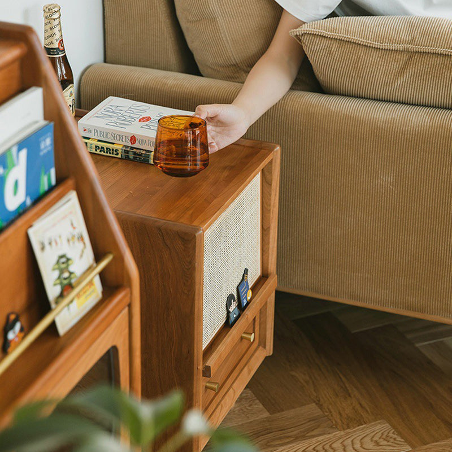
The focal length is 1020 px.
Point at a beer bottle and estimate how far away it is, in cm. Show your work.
Position in the image: (58, 52)
Endpoints: (48, 4), (73, 115)
Size in the image = sqrt((73 - 48)^2 + (115 - 4)^2) = 114 px
True size ≈ 18.4 cm
Distance = focal length * true size / size in the image = 1020 * 18.4 / 114 = 164.6 cm
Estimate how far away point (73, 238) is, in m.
1.20
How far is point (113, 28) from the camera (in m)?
1.97
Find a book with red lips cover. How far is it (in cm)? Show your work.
Position in the image: (125, 122)
Endpoints: (78, 124), (192, 113)
Size in the image = sqrt((192 - 78)^2 + (124 - 113)^2) = 115 px
True size ≈ 19.0 cm
Distance = focal length * true size / size in the image = 1020 * 19.0 / 115 = 168.5 cm
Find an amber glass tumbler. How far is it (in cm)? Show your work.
Position in the image: (181, 146)
Endpoints: (181, 114), (181, 177)
Size in the image = 177 - 114 = 63 px
True size ≈ 9.5 cm
Distance = focal length * true size / size in the image = 1020 * 9.5 / 63 = 153.8 cm
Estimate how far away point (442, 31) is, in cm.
170.1
